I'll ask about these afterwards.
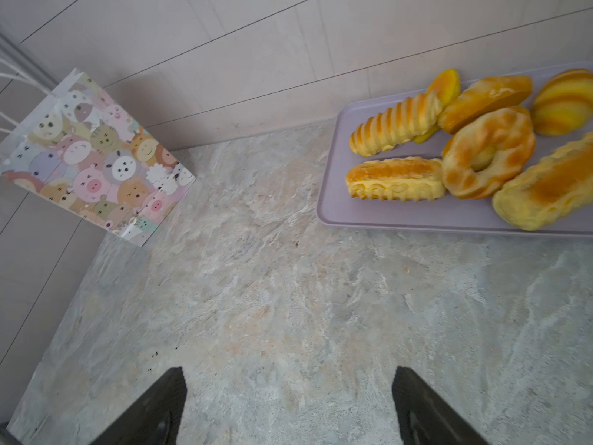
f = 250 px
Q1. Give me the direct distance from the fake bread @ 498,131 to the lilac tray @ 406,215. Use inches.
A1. 5.5 in

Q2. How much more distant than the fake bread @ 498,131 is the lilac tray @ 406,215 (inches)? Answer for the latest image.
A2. 3.3 in

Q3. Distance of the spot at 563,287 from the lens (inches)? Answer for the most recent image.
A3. 11.2 in

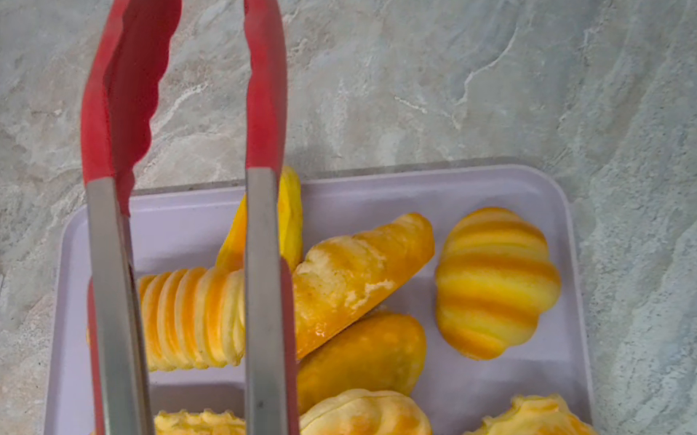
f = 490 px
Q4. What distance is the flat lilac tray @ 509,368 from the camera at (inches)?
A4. 14.0 in

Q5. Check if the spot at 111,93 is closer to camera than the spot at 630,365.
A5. yes

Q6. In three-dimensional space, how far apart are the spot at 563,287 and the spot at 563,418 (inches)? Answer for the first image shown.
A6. 4.9 in

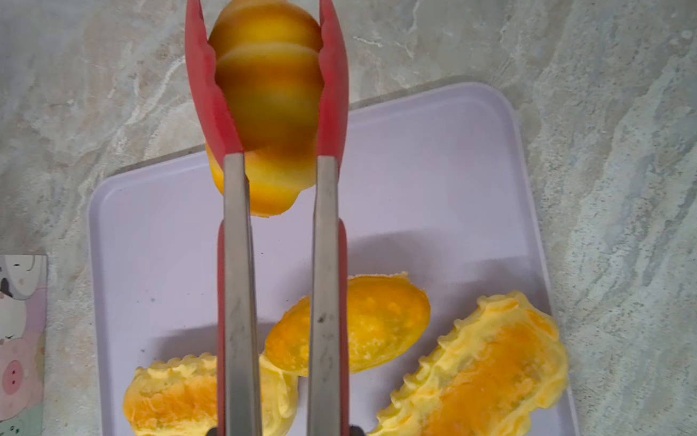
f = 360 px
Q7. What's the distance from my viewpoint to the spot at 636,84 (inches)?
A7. 11.6 in

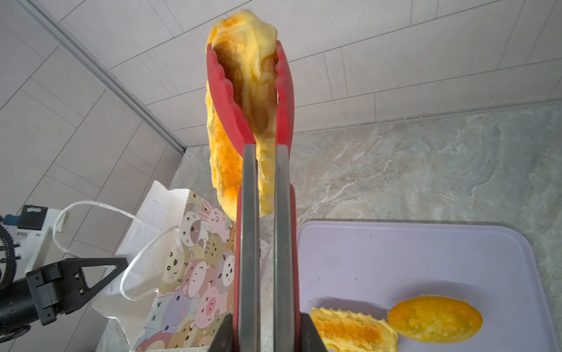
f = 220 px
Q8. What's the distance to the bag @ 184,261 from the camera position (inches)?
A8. 11.8 in

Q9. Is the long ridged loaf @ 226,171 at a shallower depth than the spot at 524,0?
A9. yes

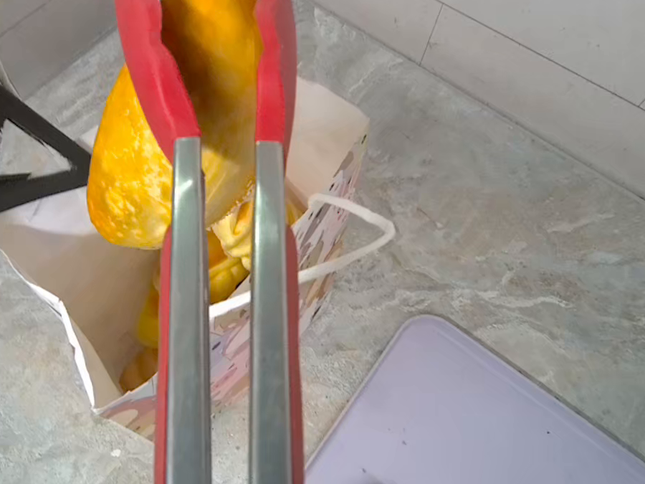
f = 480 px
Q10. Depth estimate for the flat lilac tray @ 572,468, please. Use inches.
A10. 18.9 in

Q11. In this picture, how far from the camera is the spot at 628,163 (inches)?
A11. 25.0 in

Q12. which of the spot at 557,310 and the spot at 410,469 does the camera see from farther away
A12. the spot at 557,310

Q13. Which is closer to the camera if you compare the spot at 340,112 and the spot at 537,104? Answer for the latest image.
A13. the spot at 340,112

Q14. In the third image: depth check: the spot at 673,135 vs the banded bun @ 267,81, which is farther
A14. the spot at 673,135

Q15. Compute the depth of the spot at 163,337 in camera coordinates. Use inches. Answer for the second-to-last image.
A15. 10.6 in

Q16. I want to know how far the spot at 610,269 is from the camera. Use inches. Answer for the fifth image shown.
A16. 22.9 in

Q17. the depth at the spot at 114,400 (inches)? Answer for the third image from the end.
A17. 11.7 in

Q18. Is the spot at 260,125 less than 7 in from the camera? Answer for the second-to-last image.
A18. yes

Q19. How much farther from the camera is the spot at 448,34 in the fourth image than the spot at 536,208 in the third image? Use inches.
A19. 6.3 in

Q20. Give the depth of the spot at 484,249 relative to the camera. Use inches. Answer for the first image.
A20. 13.1 in

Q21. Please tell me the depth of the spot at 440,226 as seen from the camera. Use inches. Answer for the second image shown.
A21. 15.3 in

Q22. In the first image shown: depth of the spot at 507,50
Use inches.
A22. 16.2 in

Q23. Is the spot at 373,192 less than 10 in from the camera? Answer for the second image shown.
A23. no

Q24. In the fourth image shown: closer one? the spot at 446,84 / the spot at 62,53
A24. the spot at 446,84

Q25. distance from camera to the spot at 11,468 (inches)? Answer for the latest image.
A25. 15.9 in

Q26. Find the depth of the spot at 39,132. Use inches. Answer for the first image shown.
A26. 16.2 in

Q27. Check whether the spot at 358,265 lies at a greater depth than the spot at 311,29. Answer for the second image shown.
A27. no

